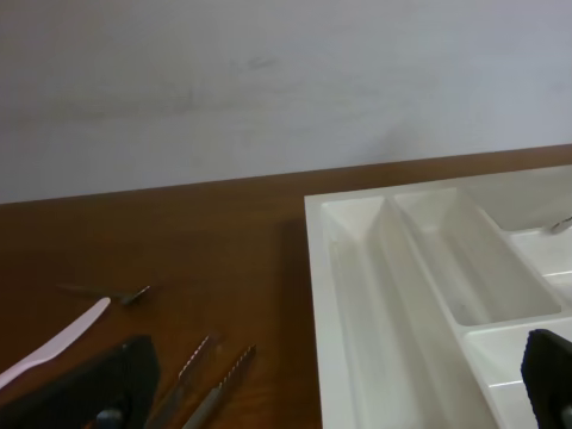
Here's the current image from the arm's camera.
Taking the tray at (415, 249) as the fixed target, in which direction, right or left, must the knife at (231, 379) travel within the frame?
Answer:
right
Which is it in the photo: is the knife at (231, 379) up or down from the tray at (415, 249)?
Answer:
down
